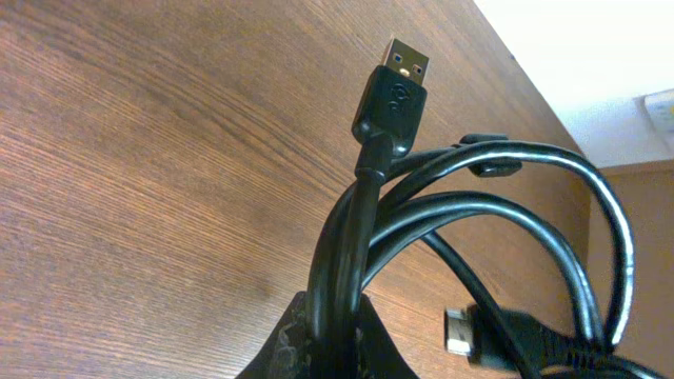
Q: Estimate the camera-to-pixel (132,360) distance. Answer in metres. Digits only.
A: 0.227
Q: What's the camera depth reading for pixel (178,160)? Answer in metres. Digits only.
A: 0.256
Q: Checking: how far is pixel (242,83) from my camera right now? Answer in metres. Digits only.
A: 0.292
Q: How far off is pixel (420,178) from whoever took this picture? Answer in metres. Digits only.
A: 0.095
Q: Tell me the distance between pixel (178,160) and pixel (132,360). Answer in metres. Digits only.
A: 0.141
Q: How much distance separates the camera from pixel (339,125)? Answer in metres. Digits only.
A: 0.355
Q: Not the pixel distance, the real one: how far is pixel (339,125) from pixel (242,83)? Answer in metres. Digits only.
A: 0.107
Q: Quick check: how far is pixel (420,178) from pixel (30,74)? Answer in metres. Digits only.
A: 0.248
